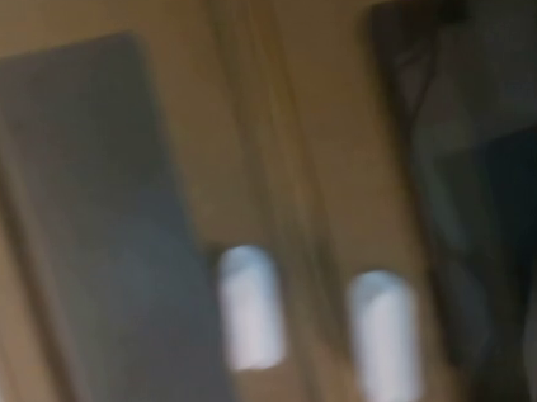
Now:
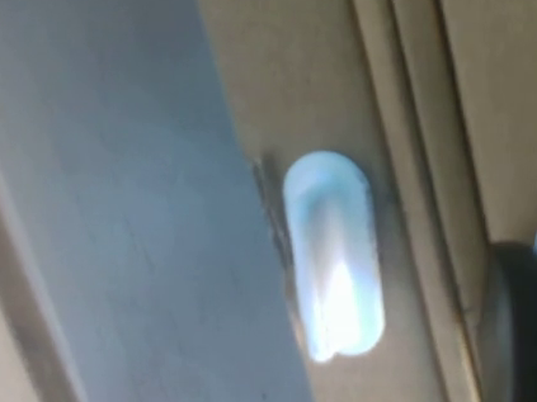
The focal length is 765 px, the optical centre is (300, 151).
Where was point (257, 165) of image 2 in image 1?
[204, 252]
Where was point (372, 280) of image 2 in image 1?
[265, 321]
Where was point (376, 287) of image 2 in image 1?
[268, 325]
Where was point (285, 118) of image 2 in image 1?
[219, 223]
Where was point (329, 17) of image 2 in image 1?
[246, 168]
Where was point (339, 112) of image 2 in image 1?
[250, 221]
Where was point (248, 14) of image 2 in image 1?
[201, 163]
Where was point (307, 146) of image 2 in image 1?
[232, 240]
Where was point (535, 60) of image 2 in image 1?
[350, 201]
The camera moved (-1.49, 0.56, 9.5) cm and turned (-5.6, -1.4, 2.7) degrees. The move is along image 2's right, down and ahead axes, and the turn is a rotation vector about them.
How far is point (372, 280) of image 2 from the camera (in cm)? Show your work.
Match in image 1: (265, 321)
Lens distortion: small
With the camera's turn undone = (265, 321) rotated by (5.6, 1.4, -2.7) degrees = (290, 245)
Parallax in x = 290 - 372 = -82 px
Pixels from centre = 290 - 300 = -10 px
Depth = (focal length * move right - pixels from centre * move ahead) / parallax = (765 * (-1.49) - (-10) * 9.5) / (-82) = (-1139.85 - (-95)) / (-82) = -1044.85 / (-82) = 12.7 cm
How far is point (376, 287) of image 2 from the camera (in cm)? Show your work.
Match in image 1: (268, 325)
Lens distortion: small
With the camera's turn undone = (268, 325) rotated by (5.6, 1.4, -2.7) degrees = (293, 249)
Parallax in x = 293 - 376 = -83 px
Pixels from centre = 293 - 300 = -7 px
Depth = (focal length * move right - pixels from centre * move ahead) / parallax = (765 * (-1.49) - (-7) * 9.5) / (-83) = (-1139.85 - (-66.5)) / (-83) = -1073.35 / (-83) = 12.9 cm
